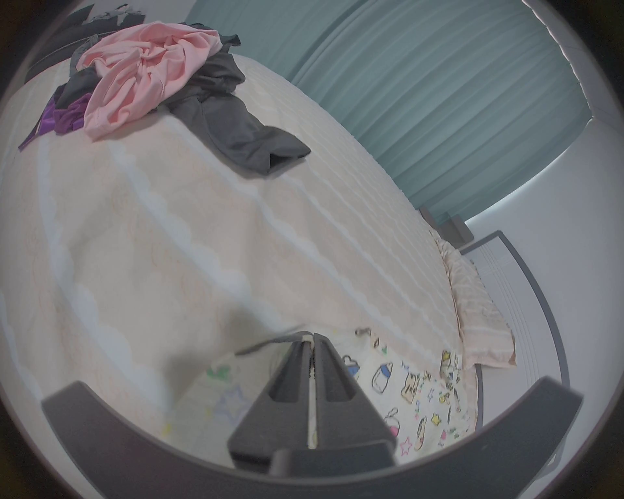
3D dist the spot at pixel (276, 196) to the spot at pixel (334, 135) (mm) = 508
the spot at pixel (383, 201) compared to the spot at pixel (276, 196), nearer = spot at pixel (276, 196)
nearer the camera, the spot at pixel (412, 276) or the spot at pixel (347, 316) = spot at pixel (347, 316)
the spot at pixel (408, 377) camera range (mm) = 159
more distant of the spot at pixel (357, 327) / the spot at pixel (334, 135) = spot at pixel (334, 135)
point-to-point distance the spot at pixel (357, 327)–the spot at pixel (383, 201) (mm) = 412
